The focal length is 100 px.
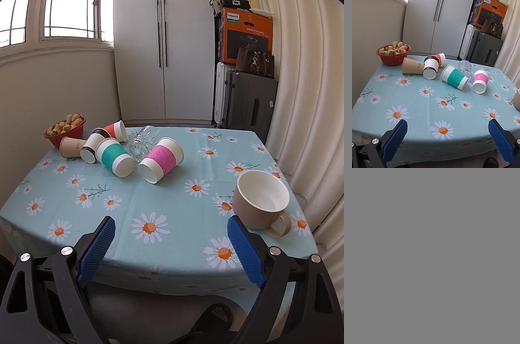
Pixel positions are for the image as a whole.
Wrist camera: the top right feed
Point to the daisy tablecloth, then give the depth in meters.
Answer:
(415, 110), 0.285 meters

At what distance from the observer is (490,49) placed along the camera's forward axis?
46.50 inches

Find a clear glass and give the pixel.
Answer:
(465, 68)

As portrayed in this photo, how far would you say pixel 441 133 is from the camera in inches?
9.25

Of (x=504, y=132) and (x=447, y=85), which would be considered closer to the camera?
(x=504, y=132)

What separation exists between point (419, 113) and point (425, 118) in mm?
27

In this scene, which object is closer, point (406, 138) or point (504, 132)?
point (504, 132)

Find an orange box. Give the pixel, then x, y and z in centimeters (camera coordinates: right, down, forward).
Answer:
(490, 13), at (74.3, -105.1, 104.9)

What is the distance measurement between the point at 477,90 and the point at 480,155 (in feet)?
1.664

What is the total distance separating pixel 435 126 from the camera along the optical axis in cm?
24.9

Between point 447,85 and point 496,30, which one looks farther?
point 496,30

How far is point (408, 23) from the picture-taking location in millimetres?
1395

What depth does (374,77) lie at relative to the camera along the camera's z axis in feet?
1.262

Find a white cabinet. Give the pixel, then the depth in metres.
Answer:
[438,18], 1.378 metres

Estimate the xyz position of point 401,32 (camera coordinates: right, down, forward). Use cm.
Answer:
(-59.4, -86.1, 147.4)

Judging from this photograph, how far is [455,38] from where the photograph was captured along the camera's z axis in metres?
1.585

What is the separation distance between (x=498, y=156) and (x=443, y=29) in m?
1.778

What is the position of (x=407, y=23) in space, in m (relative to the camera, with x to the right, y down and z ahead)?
(-0.488, -0.985, 1.388)

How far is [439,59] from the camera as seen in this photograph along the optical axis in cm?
47.7

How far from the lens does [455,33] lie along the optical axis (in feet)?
5.025

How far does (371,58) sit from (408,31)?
37.69 inches
